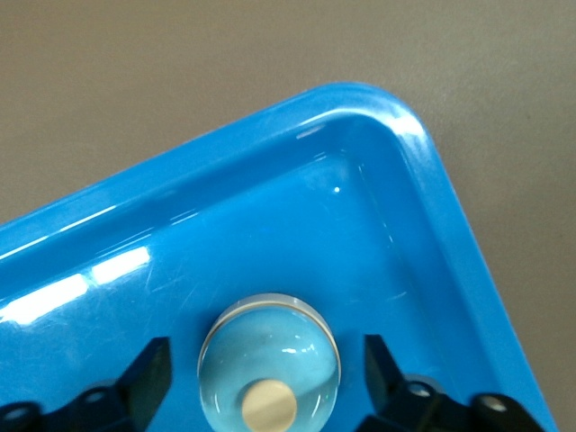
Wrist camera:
Input: Between the blue bell seen at (268,364) and the tray seen at (270,224), what's the distance?
[A] 3.6 cm
[B] 6.3 cm
Output: B
Input: distance between the spot at (367,57) and the spot at (508,163)?
[A] 8.8 cm
[B] 5.2 cm
Output: A
Input: Estimate the distance between the camera and the tray seen at (270,224).
[A] 26.4 cm
[B] 41.4 cm
[C] 16.8 cm
[D] 64.8 cm
Output: C
Input: What's the camera's distance to the blue bell seen at (268,364)?
[A] 23.6 cm
[B] 41.6 cm
[C] 13.4 cm
Output: C
Input: How far from the camera would you say the spot at (367,57) is?
[A] 17.2 cm
[B] 24.4 cm
[C] 49.3 cm
[D] 34.7 cm
Output: A
Input: How long would a straight line from the spot at (563,114) to the spot at (215,162) be?
[A] 8.9 cm
[B] 17.4 cm
Output: B
Input: How much distance separates the camera from the spot at (337,368)?
[A] 31.5 cm
[B] 14.9 cm
Output: B
